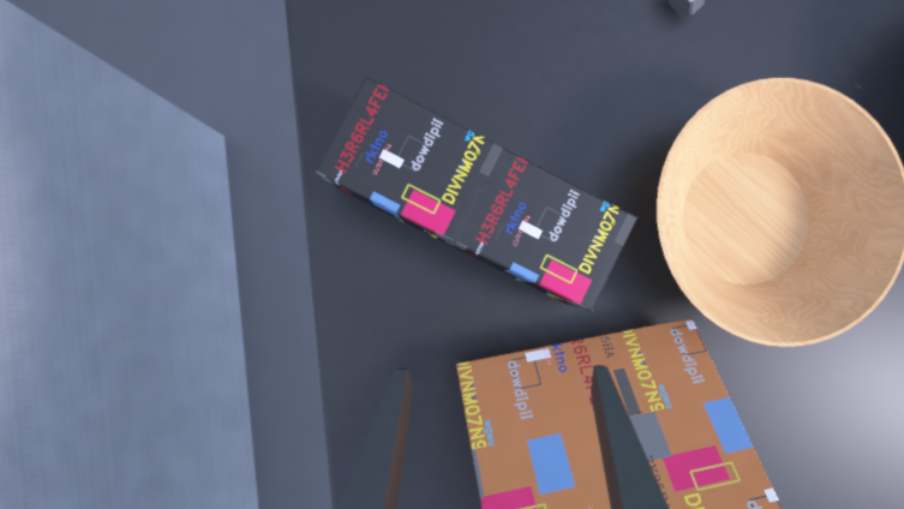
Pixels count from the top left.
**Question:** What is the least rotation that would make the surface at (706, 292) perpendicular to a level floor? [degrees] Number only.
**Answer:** 37

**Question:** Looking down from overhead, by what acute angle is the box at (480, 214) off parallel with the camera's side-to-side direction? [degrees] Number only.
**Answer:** 27

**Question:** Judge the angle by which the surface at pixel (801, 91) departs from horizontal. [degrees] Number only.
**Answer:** 54

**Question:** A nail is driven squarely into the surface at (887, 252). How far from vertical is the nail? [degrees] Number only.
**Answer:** 54

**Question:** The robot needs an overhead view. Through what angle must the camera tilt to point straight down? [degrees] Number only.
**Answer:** 2

